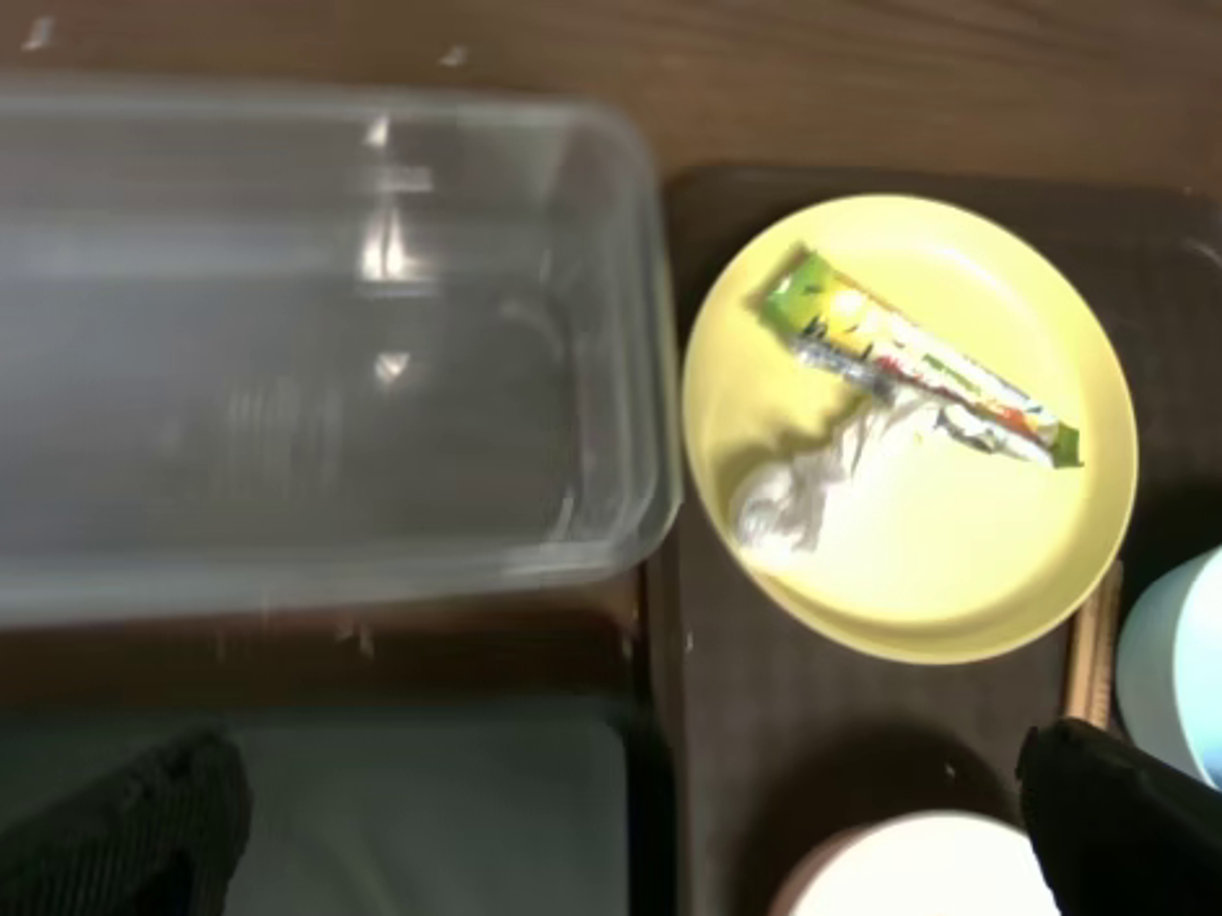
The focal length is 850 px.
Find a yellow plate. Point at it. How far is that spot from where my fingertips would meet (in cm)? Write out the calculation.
Where the fingertips would meet: pixel (620, 767), depth ≈ 9.5 cm
Yellow plate: pixel (943, 579), depth ≈ 32.8 cm
Forward = object depth - fingertip depth = 32.8 - 9.5 = 23.3 cm
Right of the fingertips ≈ 12.3 cm
Down from the fingertips ≈ 0.9 cm
Total distance = √(forward² + right² + down²) = √(23.3² + 12.3² + 0.9²) = 26.4 cm
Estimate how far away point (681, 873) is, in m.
0.29
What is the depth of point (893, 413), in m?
0.31
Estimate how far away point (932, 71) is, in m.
0.39
